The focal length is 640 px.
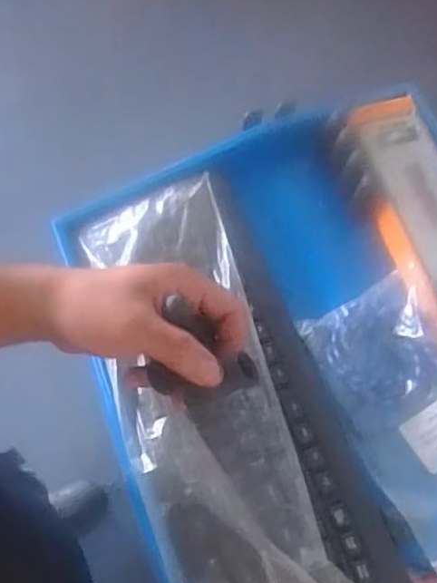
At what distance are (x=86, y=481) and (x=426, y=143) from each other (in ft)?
3.513

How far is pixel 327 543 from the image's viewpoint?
0.449m

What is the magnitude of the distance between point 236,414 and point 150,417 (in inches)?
2.59

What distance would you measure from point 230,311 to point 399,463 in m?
0.190

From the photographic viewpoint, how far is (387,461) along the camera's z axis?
48.9 cm

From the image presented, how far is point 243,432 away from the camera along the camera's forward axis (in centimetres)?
48.7

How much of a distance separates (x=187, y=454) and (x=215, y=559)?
0.247 feet

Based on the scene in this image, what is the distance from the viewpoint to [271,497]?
1.538 feet

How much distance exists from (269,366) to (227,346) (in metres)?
0.109

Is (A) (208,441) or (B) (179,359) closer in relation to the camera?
(B) (179,359)

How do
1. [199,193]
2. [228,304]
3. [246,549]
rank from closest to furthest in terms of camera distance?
[228,304]
[246,549]
[199,193]

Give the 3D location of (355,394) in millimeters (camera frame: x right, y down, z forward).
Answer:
(103, 80, 501)

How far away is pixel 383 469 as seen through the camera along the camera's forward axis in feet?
1.593

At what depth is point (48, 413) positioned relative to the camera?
1443mm

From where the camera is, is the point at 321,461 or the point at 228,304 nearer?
the point at 228,304

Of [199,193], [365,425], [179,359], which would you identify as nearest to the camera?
[179,359]

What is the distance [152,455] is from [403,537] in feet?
0.610

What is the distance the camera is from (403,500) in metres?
0.470

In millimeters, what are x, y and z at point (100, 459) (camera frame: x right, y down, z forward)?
(-264, 375, 1389)

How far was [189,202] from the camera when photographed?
0.556m

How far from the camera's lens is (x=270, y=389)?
19.45 inches

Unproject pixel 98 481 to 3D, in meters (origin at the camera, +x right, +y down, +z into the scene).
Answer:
(-0.265, 0.421, 1.372)
